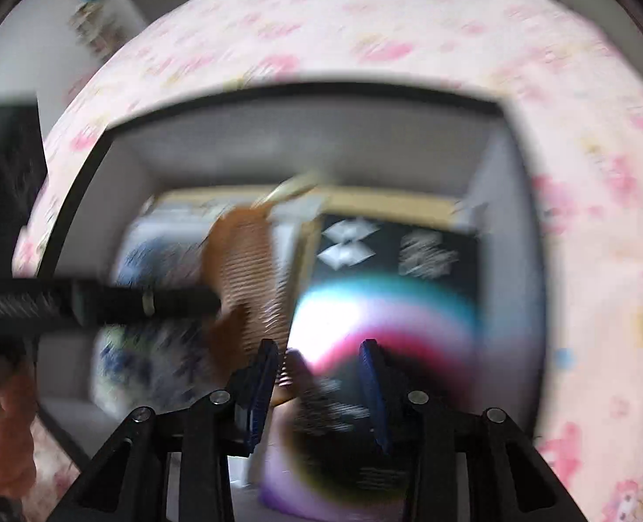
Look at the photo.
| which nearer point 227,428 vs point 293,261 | point 227,428 |
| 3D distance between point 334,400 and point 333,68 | 34 centimeters |
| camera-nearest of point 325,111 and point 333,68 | point 325,111 |
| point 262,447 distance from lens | 12 centimeters |
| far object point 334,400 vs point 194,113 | point 194,113 |
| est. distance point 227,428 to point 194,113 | 18 centimeters |
